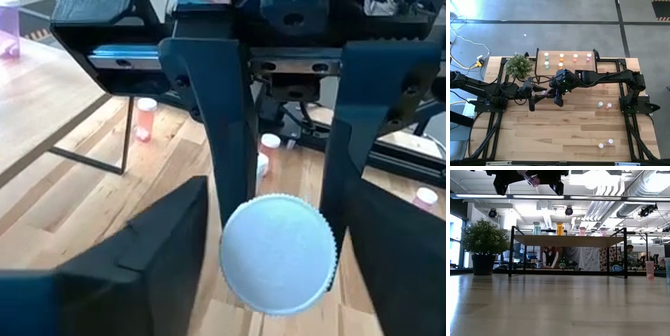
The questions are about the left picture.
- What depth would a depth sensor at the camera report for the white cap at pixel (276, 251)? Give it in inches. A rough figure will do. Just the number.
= 4
